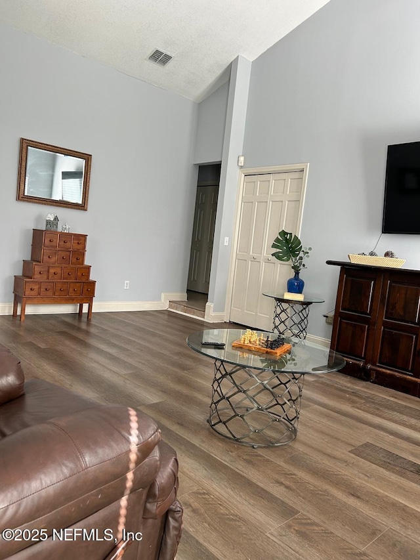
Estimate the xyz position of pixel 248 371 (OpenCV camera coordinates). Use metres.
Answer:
(0.24, 0.56, 2.69)

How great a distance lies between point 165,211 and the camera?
6.86m

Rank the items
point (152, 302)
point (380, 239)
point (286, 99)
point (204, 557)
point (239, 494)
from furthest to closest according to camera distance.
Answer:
point (152, 302)
point (286, 99)
point (380, 239)
point (239, 494)
point (204, 557)

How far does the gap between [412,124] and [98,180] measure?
3.93 meters

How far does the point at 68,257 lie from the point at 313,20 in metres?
4.19

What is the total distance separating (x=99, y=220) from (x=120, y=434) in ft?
17.9

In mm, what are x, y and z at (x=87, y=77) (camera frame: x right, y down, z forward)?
(-1611, -2660, 5777)

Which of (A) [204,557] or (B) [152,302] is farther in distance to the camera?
(B) [152,302]

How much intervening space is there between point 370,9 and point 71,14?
133 inches

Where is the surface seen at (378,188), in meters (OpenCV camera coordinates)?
(1.82, -0.98, 4.73)

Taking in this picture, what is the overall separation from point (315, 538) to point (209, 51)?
230 inches

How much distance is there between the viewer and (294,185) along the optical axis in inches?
222

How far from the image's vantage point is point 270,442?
100 inches

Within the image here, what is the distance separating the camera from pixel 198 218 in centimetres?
916

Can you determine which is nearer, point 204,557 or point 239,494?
point 204,557

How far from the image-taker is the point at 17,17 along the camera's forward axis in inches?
197

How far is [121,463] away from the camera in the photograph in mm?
912

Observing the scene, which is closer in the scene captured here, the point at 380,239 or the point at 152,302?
the point at 380,239

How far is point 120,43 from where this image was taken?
555cm

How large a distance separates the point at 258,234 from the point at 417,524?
4.58m

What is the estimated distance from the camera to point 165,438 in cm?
246

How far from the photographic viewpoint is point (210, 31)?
549 cm

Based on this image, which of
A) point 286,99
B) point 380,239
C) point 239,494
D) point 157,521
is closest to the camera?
point 157,521
